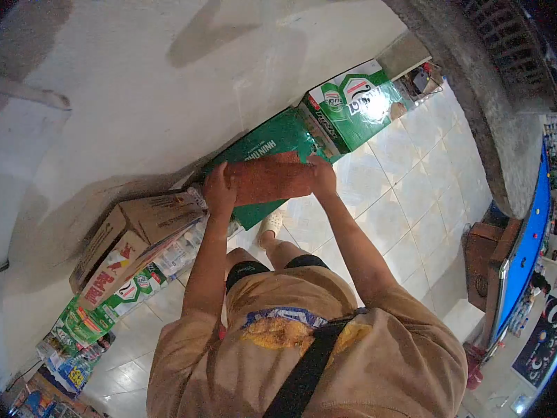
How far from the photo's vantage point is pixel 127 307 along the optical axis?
2.406 ft

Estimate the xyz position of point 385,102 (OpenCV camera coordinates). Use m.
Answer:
(0.394, -0.385, 0.635)

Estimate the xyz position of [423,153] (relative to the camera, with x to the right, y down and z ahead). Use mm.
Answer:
(1189, -456, 1406)

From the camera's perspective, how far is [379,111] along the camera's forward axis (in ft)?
2.089

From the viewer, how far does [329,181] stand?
52.9 centimetres

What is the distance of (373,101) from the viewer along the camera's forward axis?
0.630m

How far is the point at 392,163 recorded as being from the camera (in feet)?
4.612

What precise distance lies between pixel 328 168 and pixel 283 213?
2.532ft

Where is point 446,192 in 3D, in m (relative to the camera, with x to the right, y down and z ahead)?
(1.502, -0.154, 1.457)

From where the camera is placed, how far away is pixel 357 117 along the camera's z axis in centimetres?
63.1

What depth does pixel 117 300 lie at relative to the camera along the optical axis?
0.715 metres

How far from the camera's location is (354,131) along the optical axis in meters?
0.638

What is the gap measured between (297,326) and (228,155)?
0.525 meters

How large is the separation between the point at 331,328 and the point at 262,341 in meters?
0.118

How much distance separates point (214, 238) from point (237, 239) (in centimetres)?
85.8

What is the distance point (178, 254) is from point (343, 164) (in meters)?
1.141

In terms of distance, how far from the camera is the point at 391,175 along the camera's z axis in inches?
55.01

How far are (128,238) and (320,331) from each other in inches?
13.34
